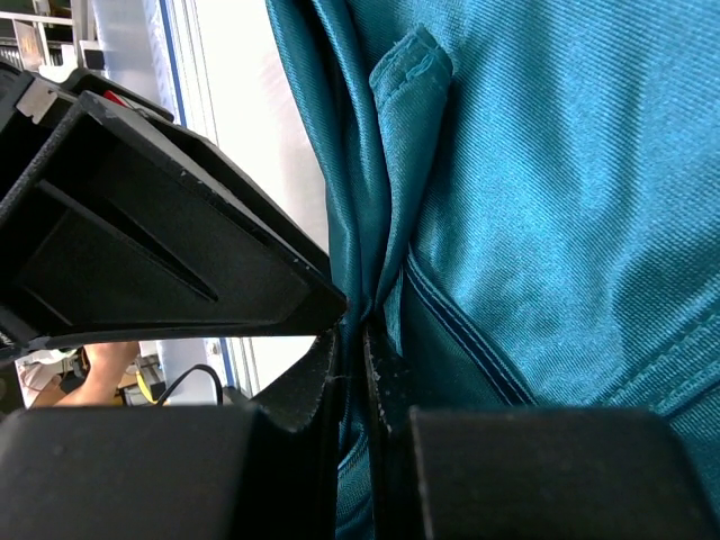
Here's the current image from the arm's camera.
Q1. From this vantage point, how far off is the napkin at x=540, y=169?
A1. 94 millimeters

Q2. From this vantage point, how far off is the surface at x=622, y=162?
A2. 80 millimeters

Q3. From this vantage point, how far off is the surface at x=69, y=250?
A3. 120 millimeters

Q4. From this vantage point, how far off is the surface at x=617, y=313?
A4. 84 millimeters

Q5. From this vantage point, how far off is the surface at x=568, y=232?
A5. 91 millimeters

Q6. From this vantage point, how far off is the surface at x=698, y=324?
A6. 73 millimeters

